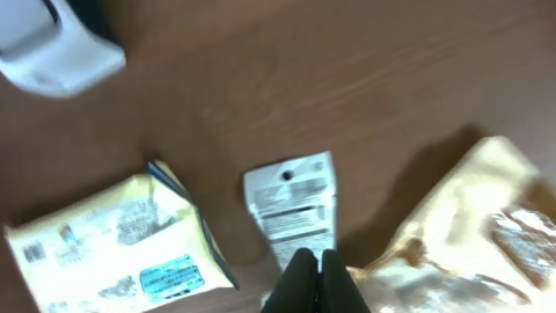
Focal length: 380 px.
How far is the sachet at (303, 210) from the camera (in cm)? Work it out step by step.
Real size ~ 7.1 cm
Endpoints: (256, 222), (336, 202)
Size in pixels = sqrt((336 - 256)**2 + (222 - 202)**2) = 82 px
Distance from the camera = focal length * real size / size in pixels = 380 * 7.1 / 82 = 32.9 cm
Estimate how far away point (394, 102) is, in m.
0.326
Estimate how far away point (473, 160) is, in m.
0.294
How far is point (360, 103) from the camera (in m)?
0.331
